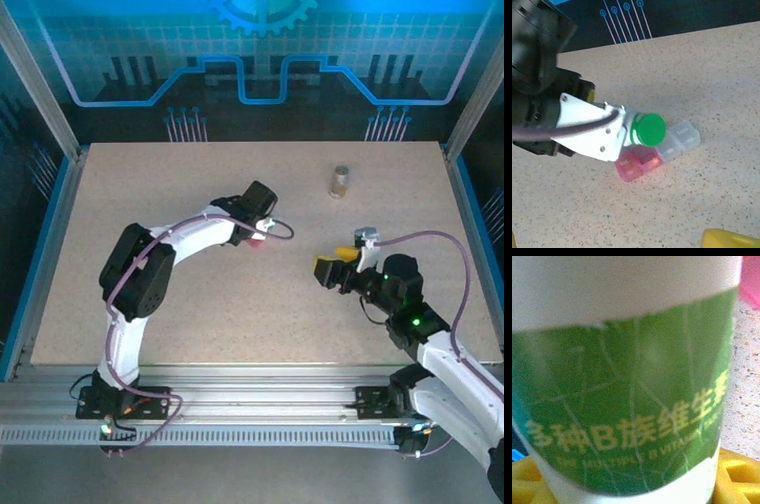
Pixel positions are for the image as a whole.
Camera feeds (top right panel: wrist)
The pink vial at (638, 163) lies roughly 0.261 m from the fingertips.
